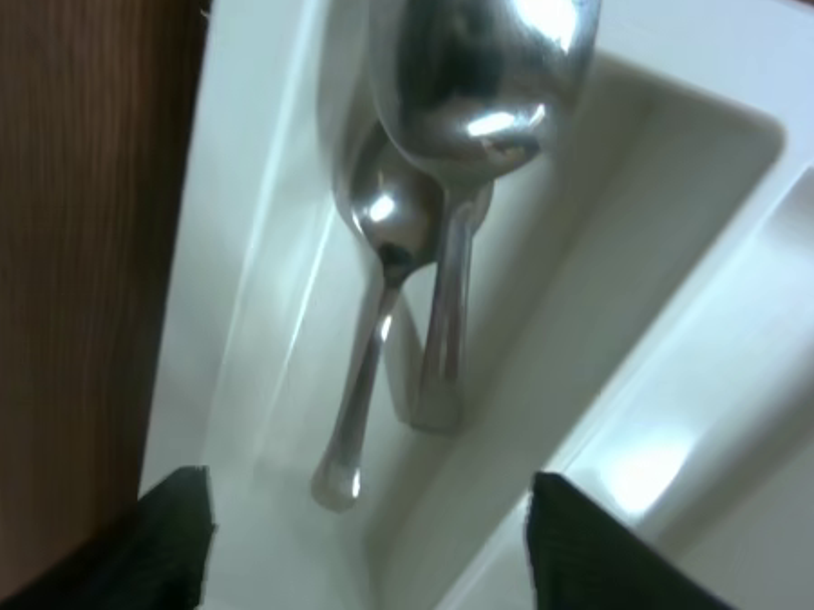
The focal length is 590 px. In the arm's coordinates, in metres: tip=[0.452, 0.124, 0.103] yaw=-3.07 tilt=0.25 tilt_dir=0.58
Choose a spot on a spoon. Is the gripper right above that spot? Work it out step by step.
Spoon: pixel (395, 194)
Going straight down, the gripper lands at: (435, 234)
Gap right in the image ≈ -0.012 m
Gap up in the image ≈ 0.013 m
Image right, in the arm's axes = (cos(yaw), sin(yaw)) = (cos(-3.07), sin(-3.07)) = (-0.997, -0.072)
Image up, in the arm's axes = (-sin(yaw), cos(yaw)) = (0.072, -0.997)
Move = gap right × image right + gap up × image up = -0.012 × (-0.997, -0.072) + 0.013 × (0.072, -0.997) = (0.013, -0.012) m
New position = tip + move = (0.452, 0.124) + (0.013, -0.012) = (0.465, 0.112) m
Distance to move = √(0.013² + (-0.012)²) = 0.018 m
Lined up (within 0.02 m)? 0.018 < 0.02, so yes
